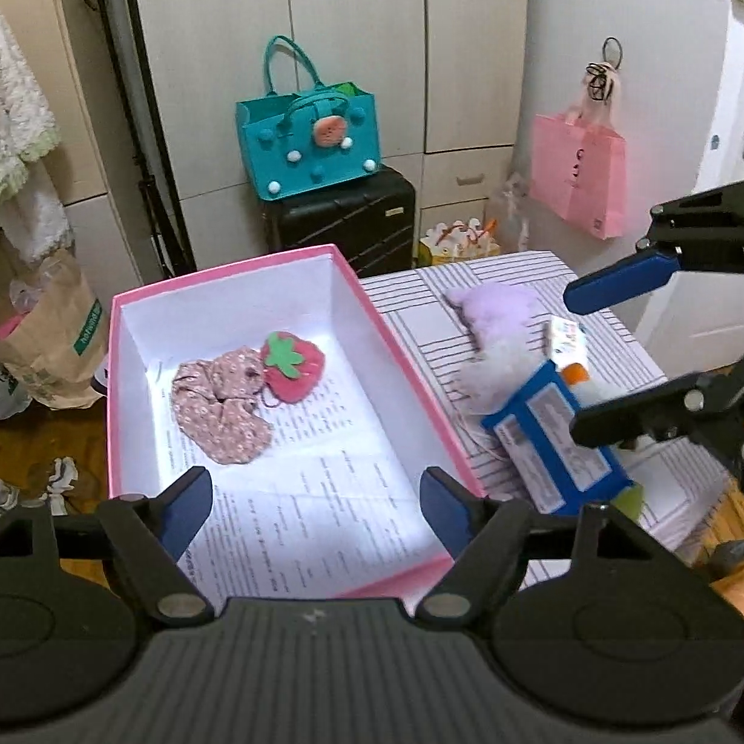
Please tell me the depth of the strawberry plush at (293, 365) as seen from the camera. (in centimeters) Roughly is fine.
40 cm
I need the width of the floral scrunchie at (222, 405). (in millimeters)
73 mm
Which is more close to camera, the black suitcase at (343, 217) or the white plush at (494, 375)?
the white plush
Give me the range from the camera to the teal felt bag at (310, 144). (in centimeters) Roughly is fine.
87 cm
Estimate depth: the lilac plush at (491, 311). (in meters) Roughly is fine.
0.44 m
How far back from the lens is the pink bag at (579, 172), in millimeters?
905 mm
